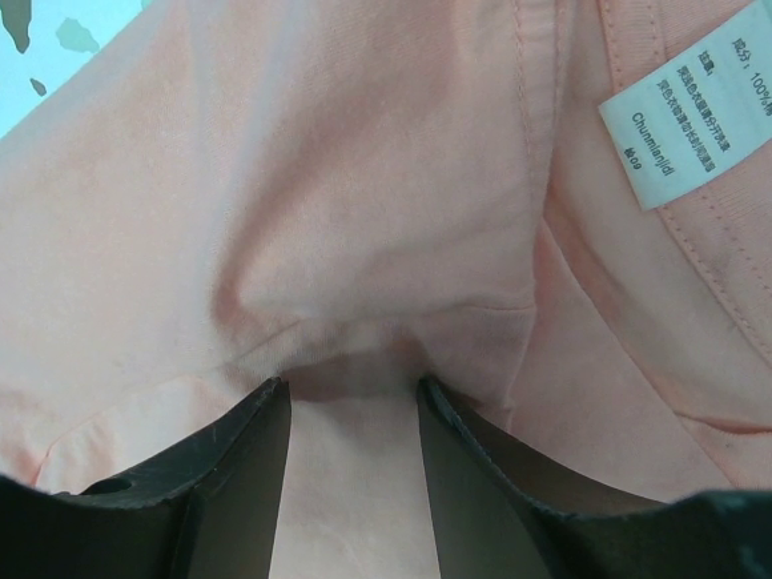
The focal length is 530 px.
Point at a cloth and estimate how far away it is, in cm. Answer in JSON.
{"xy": [350, 198], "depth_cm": 13.4}
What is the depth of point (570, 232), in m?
0.129
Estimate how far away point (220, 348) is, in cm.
16.0
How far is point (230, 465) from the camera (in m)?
0.085
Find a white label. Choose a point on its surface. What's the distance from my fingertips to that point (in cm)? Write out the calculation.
Where the fingertips would meet: at (351, 390), depth: about 14.9 cm
White label: at (696, 116), depth: about 10.9 cm
Forward = object depth - fingertip depth = 10.9 - 14.9 = -4.0 cm
Right of the fingertips: about 7.3 cm
Down from the fingertips: about -6.2 cm
Distance = sqrt(forward^2 + right^2 + down^2) = sqrt((-4.0)^2 + 7.3^2 + (-6.2)^2) = 10.4 cm
